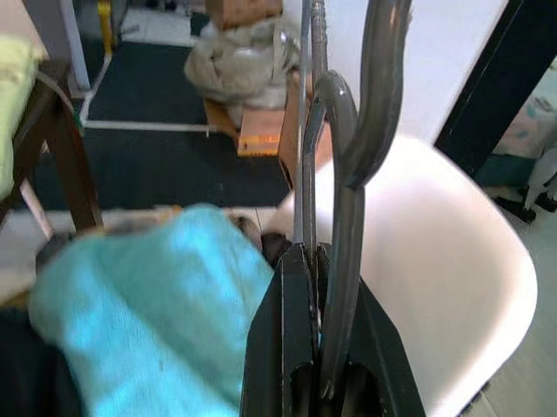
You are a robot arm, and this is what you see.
Query: Of the white chair seen at 434,252 and the spot at 348,350, which is a longer way from the camera?
Result: Probably the white chair seen at 434,252.
Query: What's the distance between the white chair seen at 434,252 and the spot at 89,390? A rough figure will do.
Result: My estimate is 0.31 metres.
Query: What is the distance between the camera and the spot at 89,390? A rough figure will do.
Result: Roughly 0.25 metres from the viewpoint.
Query: Of the two, the spot at 133,279 and the spot at 507,339, which is closest to the camera?
Result: The closer one is the spot at 507,339.
